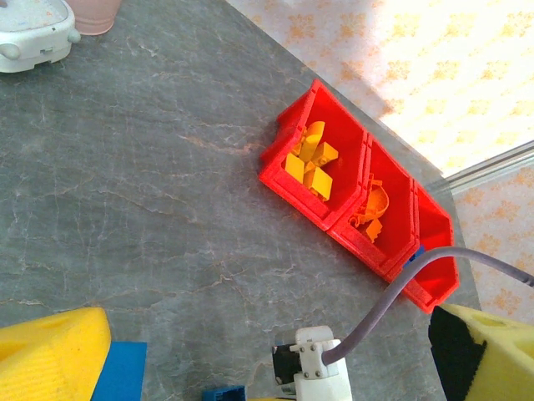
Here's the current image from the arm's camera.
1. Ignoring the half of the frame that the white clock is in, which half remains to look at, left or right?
Right.
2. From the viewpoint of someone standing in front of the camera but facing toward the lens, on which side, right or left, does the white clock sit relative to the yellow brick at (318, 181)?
Right.
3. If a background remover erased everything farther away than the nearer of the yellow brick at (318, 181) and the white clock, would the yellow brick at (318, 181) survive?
No.
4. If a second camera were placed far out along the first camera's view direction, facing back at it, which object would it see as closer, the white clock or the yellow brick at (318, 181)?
The yellow brick.
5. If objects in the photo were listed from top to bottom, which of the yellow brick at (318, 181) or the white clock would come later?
The yellow brick.
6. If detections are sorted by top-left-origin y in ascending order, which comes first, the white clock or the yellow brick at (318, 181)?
The white clock.
